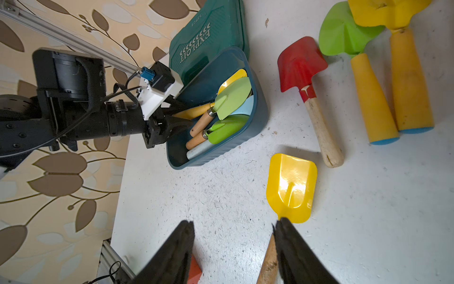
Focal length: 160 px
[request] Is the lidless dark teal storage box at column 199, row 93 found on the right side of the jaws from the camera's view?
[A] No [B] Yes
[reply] A
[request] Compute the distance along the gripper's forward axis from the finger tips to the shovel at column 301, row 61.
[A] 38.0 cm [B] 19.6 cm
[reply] B
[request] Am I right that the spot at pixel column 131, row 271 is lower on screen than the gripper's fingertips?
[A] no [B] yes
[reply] B
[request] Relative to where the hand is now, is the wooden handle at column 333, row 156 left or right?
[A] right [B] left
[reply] A
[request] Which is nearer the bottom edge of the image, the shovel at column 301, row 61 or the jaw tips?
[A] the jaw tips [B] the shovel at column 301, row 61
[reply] A
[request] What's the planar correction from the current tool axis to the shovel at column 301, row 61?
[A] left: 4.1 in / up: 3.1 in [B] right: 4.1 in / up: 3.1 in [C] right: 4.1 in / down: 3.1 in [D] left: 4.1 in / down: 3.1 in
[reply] B
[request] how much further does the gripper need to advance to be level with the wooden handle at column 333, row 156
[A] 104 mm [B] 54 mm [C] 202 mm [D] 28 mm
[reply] A
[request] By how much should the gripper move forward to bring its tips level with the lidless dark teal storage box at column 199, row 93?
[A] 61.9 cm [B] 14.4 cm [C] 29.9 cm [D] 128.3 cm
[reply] C
